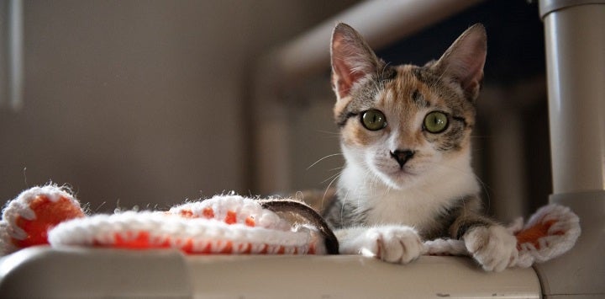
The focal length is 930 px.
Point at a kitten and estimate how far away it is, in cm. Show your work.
Location: (409, 153)
Edge pixels: (350, 27), (421, 253)
Span in pixels = sqrt((421 - 350)**2 + (253 - 27)**2) = 237 px
Physical span ~ 14.0 cm
Depth = focal length * physical span / span in pixels = 930 * 14.0 / 237 = 54.9 cm
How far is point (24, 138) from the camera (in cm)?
69.1
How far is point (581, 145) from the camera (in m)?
0.52
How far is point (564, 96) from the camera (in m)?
0.52
